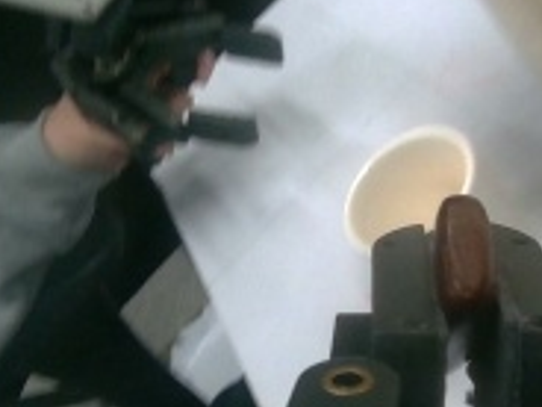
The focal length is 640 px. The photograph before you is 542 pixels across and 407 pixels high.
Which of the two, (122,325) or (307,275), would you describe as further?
(122,325)

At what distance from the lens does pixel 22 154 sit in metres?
0.48

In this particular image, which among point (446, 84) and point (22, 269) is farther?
point (22, 269)

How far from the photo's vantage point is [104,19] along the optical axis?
16.16 inches

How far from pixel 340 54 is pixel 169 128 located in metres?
0.16

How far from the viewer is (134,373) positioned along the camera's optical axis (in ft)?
1.97

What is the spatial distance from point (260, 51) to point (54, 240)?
0.705ft

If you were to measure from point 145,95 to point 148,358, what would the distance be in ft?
0.96

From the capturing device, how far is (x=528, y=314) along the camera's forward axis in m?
0.08

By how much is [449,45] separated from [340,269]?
16.7 cm

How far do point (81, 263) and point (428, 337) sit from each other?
1.650 ft

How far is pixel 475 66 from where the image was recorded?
383mm

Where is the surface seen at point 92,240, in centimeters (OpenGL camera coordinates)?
(-13.9, -3.1, -55.1)

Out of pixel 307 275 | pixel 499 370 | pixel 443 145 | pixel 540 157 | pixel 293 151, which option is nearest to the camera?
pixel 499 370

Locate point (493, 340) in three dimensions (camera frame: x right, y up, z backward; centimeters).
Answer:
(3.0, -1.8, -8.1)

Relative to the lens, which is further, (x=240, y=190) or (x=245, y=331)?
(x=240, y=190)

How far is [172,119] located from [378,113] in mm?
130

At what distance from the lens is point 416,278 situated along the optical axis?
0.298 ft

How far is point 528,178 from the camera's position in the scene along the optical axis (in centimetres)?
30.5

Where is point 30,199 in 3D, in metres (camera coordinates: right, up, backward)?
(-0.165, 0.002, -0.493)

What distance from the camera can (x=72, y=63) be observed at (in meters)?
0.42

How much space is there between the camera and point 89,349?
1.873ft

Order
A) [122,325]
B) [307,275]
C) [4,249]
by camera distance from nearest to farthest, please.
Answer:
[307,275] < [4,249] < [122,325]
